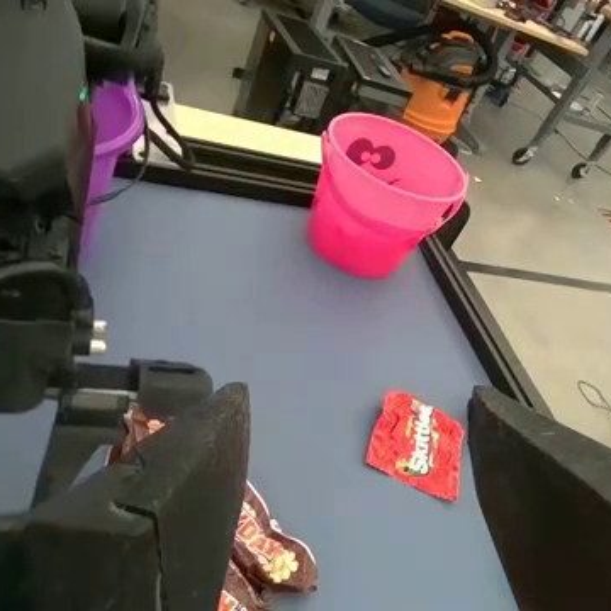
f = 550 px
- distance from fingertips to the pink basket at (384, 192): 16 in
